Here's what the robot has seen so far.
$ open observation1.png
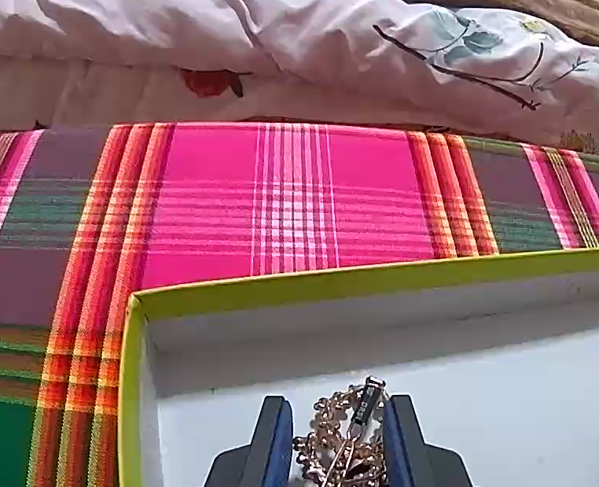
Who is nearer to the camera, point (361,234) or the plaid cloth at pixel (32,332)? Pretty sure it's the plaid cloth at pixel (32,332).
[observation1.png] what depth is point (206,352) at I'd estimate 145 mm.
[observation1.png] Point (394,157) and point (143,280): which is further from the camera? Probably point (394,157).
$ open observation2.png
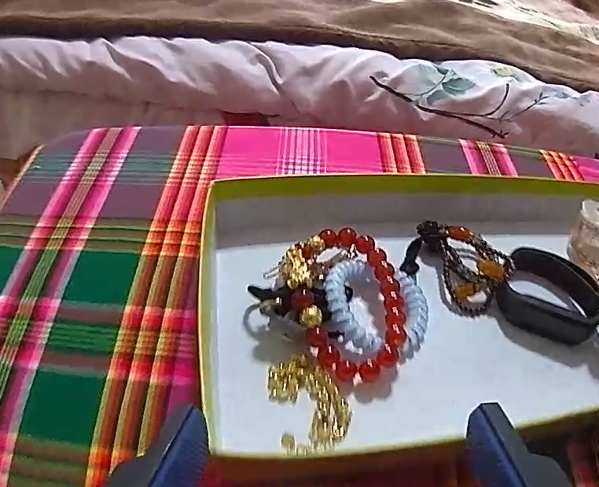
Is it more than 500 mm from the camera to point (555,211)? no
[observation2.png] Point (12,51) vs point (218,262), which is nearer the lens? I'd say point (218,262).
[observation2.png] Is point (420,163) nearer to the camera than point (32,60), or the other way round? I'd say point (420,163).
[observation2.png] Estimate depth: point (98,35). The camera is 585 mm from point (98,35).
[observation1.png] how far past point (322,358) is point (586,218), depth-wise 62 mm more distance.
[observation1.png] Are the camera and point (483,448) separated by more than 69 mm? yes
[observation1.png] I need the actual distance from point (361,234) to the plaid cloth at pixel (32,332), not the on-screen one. Roughly 130 mm in a straight line.
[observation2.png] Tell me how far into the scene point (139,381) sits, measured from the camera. I'd say 200 mm.
